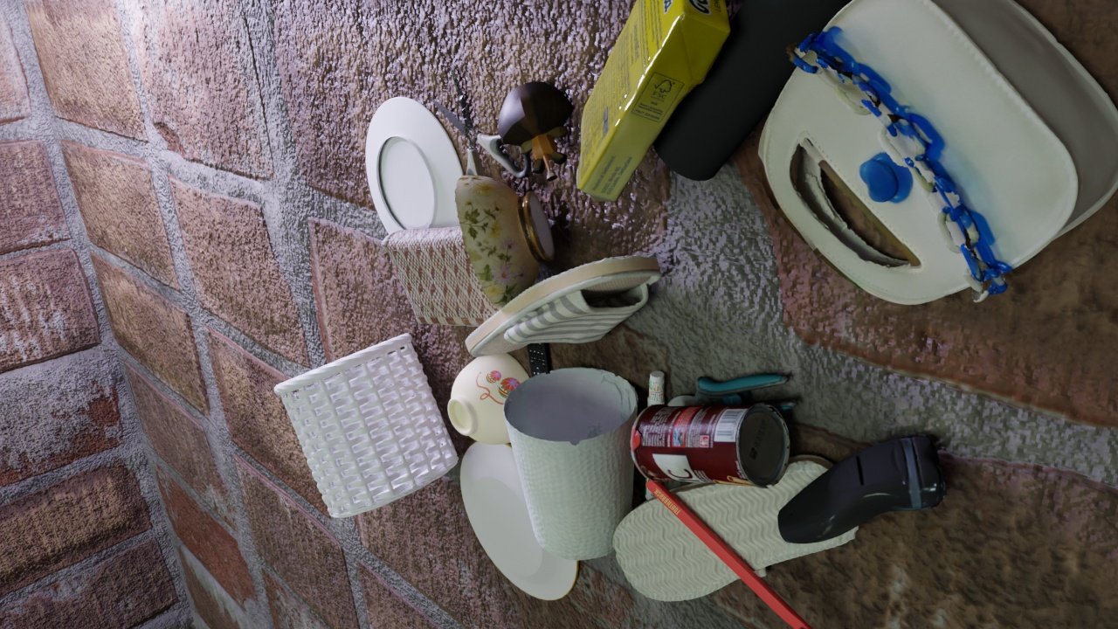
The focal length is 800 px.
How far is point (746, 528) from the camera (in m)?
0.72
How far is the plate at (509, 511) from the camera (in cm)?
104.8
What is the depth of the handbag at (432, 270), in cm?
94.7
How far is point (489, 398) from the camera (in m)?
0.92
